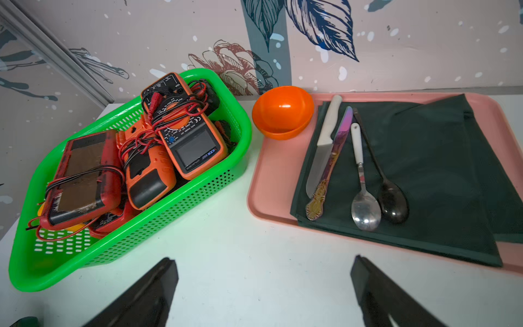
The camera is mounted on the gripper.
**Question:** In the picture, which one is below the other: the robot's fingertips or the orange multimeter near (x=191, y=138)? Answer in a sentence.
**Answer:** In the picture, the robot's fingertips are below the orange multimeter near (x=191, y=138).

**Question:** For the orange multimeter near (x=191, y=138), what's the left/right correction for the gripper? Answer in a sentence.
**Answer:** Seen from the wrist camera, the orange multimeter near (x=191, y=138) is offset from the fingertips by 11.4 cm to the left.

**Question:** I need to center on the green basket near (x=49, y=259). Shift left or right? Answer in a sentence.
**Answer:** The lateral correction needed for the green basket is to the left.

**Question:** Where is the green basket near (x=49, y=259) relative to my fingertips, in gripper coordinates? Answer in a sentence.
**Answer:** In the tool frame, the offset from the fingertips to the green basket near (x=49, y=259) is 31.5 cm to the left, 15.3 cm down and 11.6 cm forward.

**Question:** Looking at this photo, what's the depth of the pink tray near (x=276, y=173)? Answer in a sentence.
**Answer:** The pink tray sits 33.4 cm from the camera.

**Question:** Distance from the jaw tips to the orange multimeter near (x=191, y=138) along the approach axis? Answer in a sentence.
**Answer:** Measured along the approach axis, the fingertips are short of the orange multimeter near (x=191, y=138) by 21.1 cm.

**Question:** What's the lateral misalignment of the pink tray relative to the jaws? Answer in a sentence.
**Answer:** Centering the tool tip on the pink tray calls for a sideways translation of 2.4 cm to the right.

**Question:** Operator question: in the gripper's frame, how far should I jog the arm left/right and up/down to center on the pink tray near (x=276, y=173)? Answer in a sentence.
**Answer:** Aligning the claw with the pink tray near (x=276, y=173) in the end effector's frame takes 2.4 cm to the right and 7.9 cm down.

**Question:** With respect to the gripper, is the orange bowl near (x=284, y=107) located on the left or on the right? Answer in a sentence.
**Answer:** To center on the orange bowl, the arm must translate right.

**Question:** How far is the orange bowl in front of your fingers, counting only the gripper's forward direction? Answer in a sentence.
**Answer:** The forward distance from the fingertips along the approach axis to the orange bowl is 31.5 cm.

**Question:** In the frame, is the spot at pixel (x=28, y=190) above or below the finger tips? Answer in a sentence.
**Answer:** In the frame, the spot at pixel (x=28, y=190) is above the finger tips.

